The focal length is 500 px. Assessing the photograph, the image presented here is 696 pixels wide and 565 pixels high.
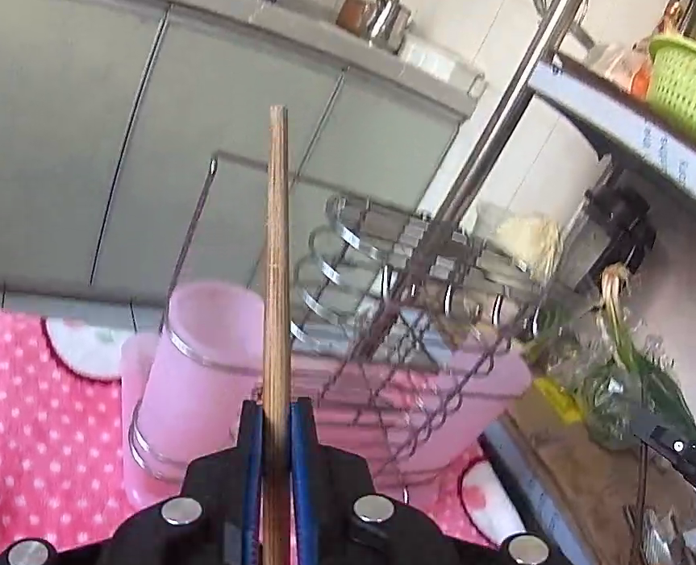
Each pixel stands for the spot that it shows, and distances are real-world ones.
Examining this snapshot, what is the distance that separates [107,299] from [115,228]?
0.675 feet

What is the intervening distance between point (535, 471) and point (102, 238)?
3.078ft

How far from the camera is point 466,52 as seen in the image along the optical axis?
123.2 cm

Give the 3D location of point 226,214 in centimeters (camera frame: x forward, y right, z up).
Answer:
(109.8, -27.4, 15.4)

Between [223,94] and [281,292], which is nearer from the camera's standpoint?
[281,292]

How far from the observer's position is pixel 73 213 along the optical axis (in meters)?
0.917

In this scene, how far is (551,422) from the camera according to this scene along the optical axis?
24.20 inches

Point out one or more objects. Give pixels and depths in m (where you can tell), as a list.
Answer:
- pink utensil cup (202, 365): 0.238 m
- pink dotted towel (25, 429): 0.289 m
- wire dish rack (412, 325)
- metal shelf post (549, 43): 0.585 m
- light wooden chopstick (277, 260): 0.134 m

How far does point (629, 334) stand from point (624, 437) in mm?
162

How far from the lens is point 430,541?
71 mm

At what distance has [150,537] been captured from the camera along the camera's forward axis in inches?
2.59

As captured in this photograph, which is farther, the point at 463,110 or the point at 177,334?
the point at 463,110

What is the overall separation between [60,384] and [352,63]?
34.67 inches

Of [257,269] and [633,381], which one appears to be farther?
[257,269]

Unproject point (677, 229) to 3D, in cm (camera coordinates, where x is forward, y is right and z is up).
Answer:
(77.8, 61.8, 9.9)

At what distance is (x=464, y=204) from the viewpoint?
0.703 m

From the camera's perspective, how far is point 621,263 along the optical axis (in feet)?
2.272

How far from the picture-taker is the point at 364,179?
120.4 cm
